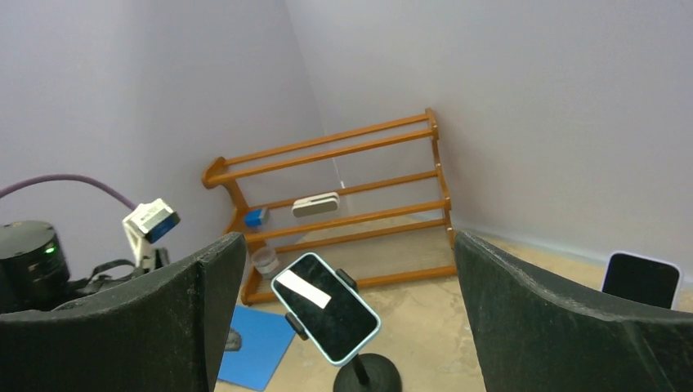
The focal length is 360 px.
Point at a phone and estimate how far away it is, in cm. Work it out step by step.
Position in the image: (337, 318)
Opposite edges: (303, 326), (349, 286)
Size in the image = √((349 − 303)² + (326 − 286)²) = 61 px
Actual size ≈ 7.3 cm
Distance from the camera = focal length × actual size ÷ size in the image = 360 × 7.3 ÷ 61 = 43.1 cm
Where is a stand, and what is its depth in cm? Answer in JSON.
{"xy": [368, 375], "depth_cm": 57.8}
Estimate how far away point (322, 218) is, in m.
0.789
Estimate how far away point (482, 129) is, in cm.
68.7
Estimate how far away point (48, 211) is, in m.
0.618
